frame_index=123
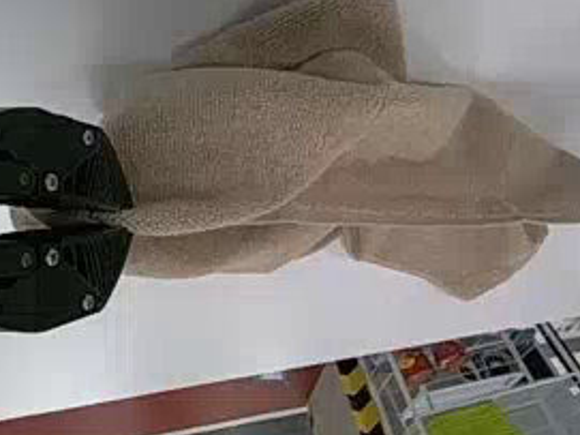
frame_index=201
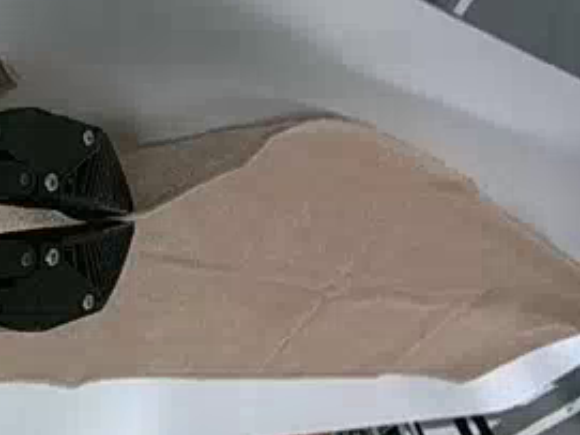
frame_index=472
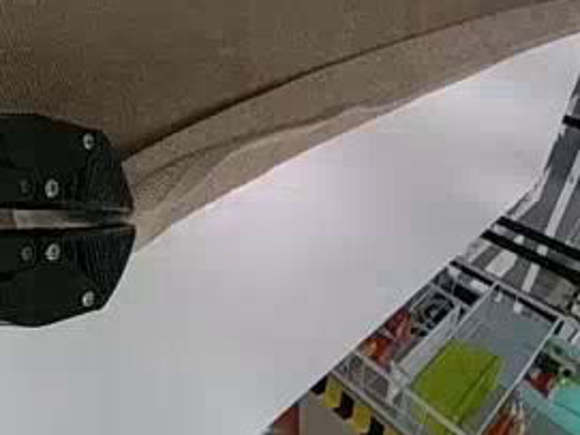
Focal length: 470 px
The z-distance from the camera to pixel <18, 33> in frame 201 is 20.5cm.
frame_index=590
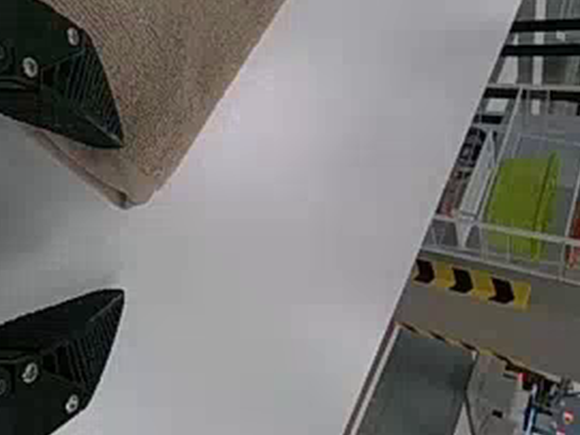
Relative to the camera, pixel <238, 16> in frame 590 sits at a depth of 25.1cm.
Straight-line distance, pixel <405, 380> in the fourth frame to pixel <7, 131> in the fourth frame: 392.1cm.
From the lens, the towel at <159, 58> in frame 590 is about 21.8cm away.
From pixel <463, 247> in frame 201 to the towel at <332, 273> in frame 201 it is 12.3cm.
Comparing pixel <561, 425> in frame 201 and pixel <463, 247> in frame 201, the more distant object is pixel <561, 425> in frame 201.
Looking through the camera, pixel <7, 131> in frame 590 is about 17.1cm away.
